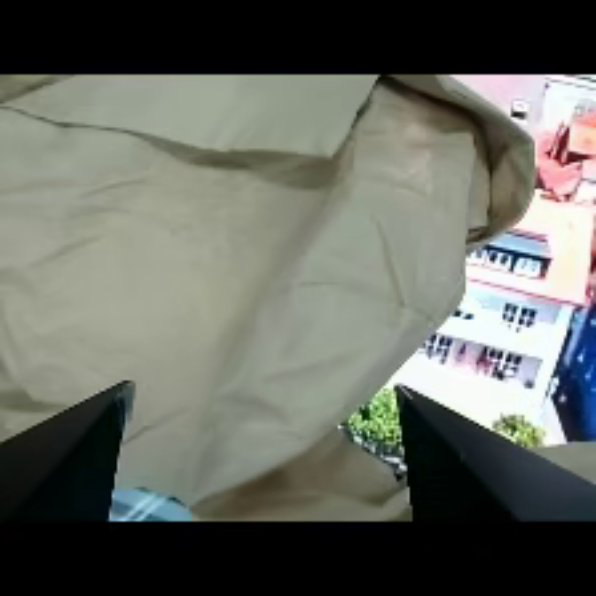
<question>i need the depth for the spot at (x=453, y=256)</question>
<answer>Roughly 304 mm from the viewpoint.</answer>
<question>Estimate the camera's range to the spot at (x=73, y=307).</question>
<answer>Estimated at 378 mm.</answer>
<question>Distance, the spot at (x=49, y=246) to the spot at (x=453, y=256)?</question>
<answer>Around 244 mm.</answer>
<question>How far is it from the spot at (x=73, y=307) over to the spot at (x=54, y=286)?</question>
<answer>roughly 19 mm</answer>
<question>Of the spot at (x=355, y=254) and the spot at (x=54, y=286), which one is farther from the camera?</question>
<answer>The spot at (x=54, y=286) is the farther one.</answer>
